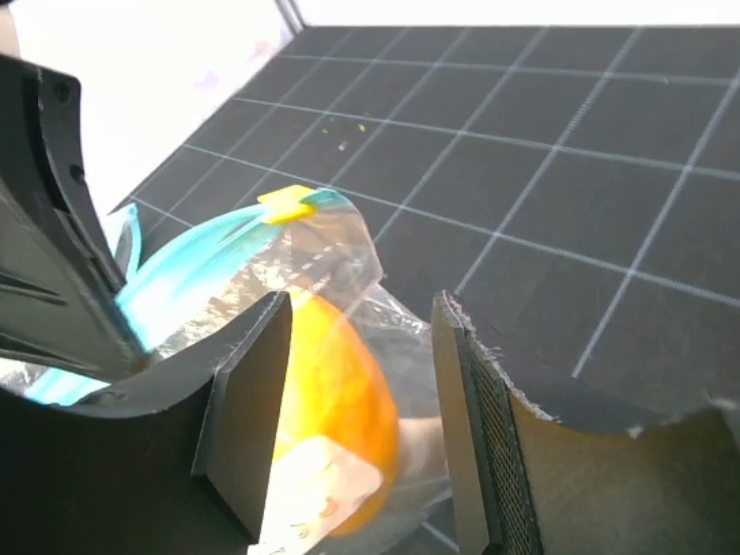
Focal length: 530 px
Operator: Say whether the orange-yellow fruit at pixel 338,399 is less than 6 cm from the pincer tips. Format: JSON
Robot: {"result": true}
